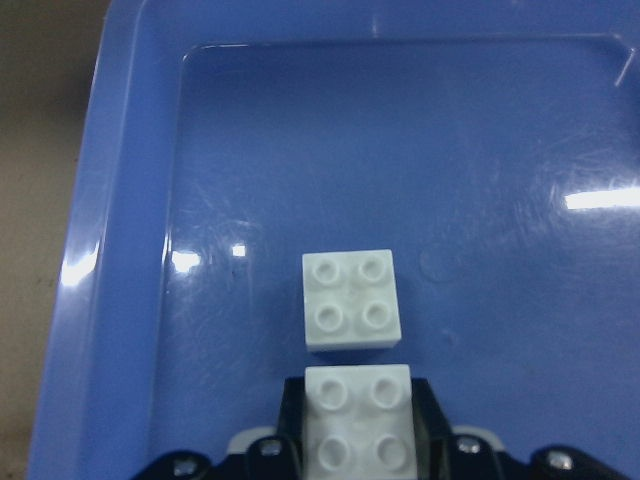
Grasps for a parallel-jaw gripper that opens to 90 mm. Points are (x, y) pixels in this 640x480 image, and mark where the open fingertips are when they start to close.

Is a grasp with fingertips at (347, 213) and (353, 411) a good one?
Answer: Yes

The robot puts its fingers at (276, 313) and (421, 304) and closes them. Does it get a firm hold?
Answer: Yes

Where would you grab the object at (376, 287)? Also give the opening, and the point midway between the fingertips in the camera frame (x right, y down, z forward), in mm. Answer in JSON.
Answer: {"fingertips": [[275, 306], [422, 302]], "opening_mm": 55, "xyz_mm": [10, 24, 174]}

